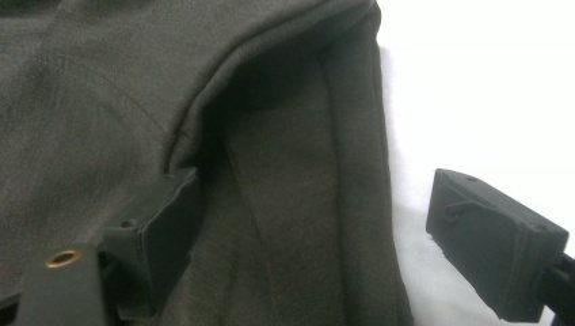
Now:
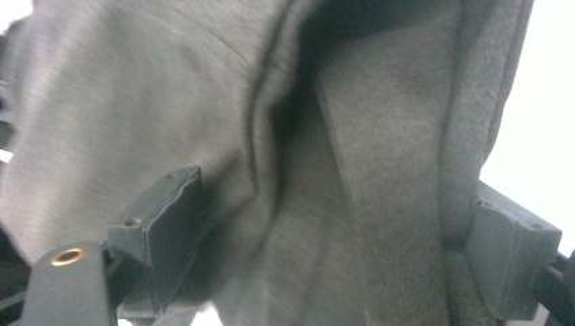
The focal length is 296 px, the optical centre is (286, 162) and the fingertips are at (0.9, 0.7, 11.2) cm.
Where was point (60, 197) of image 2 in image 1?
out of view
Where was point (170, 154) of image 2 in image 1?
[83, 195]
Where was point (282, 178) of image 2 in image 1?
[198, 218]
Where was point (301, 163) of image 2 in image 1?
[214, 207]
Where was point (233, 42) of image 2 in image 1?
[153, 114]
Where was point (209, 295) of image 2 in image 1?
out of view
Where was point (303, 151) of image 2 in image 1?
[215, 197]
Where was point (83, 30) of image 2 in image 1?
[3, 81]
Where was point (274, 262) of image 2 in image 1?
[192, 293]
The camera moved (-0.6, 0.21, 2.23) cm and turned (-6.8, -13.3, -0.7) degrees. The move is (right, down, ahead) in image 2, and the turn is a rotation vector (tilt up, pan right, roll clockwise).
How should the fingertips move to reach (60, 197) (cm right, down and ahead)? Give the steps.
Match in image 1: out of view, so can't triangulate
Estimated depth ≈ 16.4 cm
Right of the camera ≈ -12.7 cm
Down from the camera ≈ 2.0 cm
From the fingertips = (right, down, depth) - fingertips = (-12.7, 2.0, 16.4) - (0.9, 0.7, 11.2) = (-13.6, 1.3, 5.2) cm
Between the fingers? no
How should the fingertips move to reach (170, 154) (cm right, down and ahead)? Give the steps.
Match in image 1: (83, 195)
Lens distortion: small
Without the rotation = (83, 195) rotated by (6.8, 13.3, 0.7) degrees = (172, 156)
Parallax in x = 172 - 170 = 2 px, too small to triangulate
Estimated depth ≈ 13.1 cm
Right of the camera = (x - centre x) · depth / focal length = (170 - 286) · 13.1 / 296 = -5.1 cm
Down from the camera = (y - centre y) · depth / focal length = (154 - 162) · 13.1 / 296 = -0.4 cm
From the fingertips = (right, down, depth) - fingertips = (-5.1, -0.4, 13.1) - (0.9, 0.7, 11.2) = (-6.0, -1.1, 1.9) cm
Between the fingers? no
